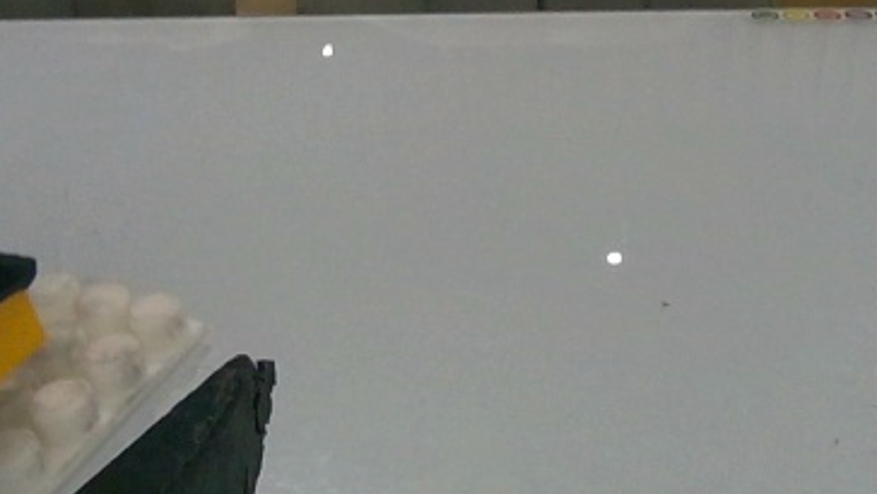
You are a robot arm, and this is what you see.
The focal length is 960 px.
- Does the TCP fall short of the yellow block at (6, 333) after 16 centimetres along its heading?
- Yes
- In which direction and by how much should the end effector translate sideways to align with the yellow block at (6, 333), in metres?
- It comes to 0.241 metres left.
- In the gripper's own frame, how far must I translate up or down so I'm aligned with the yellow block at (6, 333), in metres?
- You'd move 0.203 metres down.
